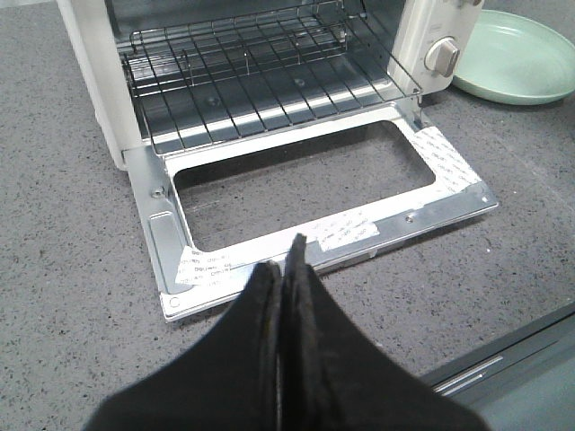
[request] Camera-to-pixel (356, 237) range? (in mm)
[reply] The depth of pixel (356, 237) is 345 mm.
[request] For this image, determine the depth of pixel (104, 206). (in mm)
[reply] The distance from the camera to pixel (104, 206) is 396 mm.
[request] camera to pixel (504, 242) distance pls
(in mm)
[reply] Judging by eye, pixel (504, 242) is 392 mm from the camera.
[request] distance between pixel (117, 361) and pixel (504, 242)? (in mm)
[reply] Measured point to point, pixel (117, 361) and pixel (504, 242) are 330 mm apart.
[request] For this image, determine the depth of pixel (99, 30). (in mm)
[reply] In camera coordinates, pixel (99, 30) has a depth of 293 mm.
[request] Which is farther from the spot the photo was taken from, pixel (89, 197) or pixel (117, 361)?
[reply] Measured from the camera, the farther of pixel (89, 197) and pixel (117, 361) is pixel (89, 197).
[request] Estimate the true distance between pixel (549, 191) and pixel (89, 197). (in mm)
[reply] Straight-line distance, pixel (549, 191) to pixel (89, 197): 437 mm.
